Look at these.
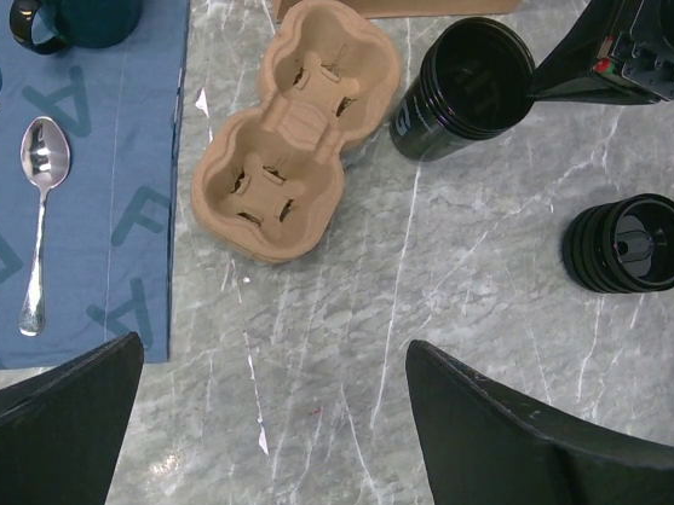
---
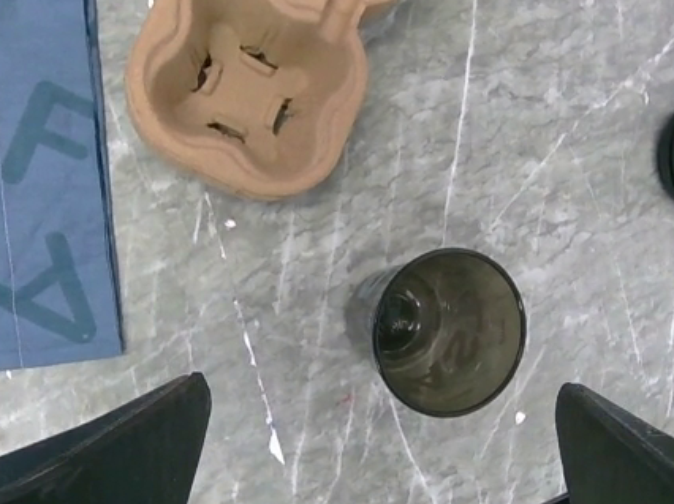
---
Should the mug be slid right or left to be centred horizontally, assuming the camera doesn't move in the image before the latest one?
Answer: Right.
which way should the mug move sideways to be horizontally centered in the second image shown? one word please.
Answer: Left.
